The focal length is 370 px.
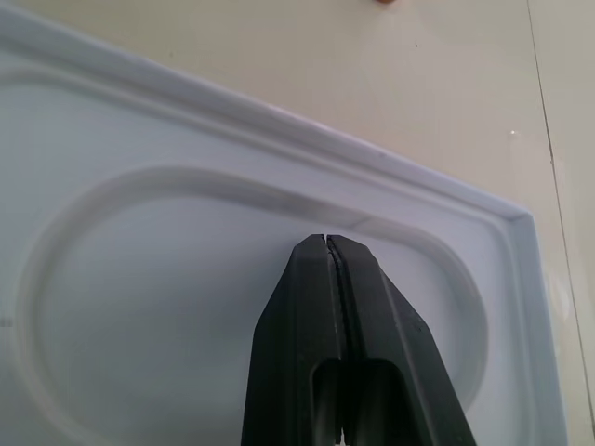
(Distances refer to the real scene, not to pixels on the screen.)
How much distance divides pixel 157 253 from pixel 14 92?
4.7 cm

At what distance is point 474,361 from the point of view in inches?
4.91

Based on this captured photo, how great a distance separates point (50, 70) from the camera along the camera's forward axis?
82 mm

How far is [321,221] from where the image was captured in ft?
0.351

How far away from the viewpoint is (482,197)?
140 mm

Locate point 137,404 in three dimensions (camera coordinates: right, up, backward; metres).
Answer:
(-0.033, -0.039, -0.077)

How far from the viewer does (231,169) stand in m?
0.095

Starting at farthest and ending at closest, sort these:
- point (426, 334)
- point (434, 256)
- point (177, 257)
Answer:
point (434, 256) → point (177, 257) → point (426, 334)

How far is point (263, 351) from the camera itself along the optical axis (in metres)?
0.061

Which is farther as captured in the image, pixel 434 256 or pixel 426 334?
pixel 434 256

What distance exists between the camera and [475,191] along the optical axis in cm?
13.8

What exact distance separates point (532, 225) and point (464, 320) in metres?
0.061

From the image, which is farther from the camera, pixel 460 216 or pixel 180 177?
pixel 460 216

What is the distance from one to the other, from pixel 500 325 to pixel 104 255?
0.434 ft

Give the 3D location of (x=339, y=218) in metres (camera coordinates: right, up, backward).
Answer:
(0.014, 0.001, -0.109)

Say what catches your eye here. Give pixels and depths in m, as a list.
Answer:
- insert [140, 186]: 0.087 m

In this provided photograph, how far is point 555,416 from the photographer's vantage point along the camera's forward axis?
135 mm

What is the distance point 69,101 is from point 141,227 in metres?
0.033
